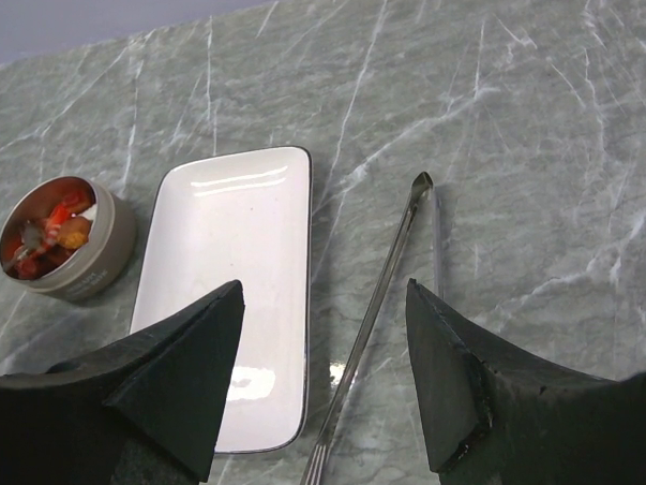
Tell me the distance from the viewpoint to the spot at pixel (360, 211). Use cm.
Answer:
37.1
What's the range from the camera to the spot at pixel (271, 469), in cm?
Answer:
30.5
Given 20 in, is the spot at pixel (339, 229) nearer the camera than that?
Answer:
Yep.
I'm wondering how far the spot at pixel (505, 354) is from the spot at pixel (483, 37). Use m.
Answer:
0.420
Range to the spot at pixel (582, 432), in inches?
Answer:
1.8
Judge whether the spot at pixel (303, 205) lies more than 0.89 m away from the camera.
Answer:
Nope.
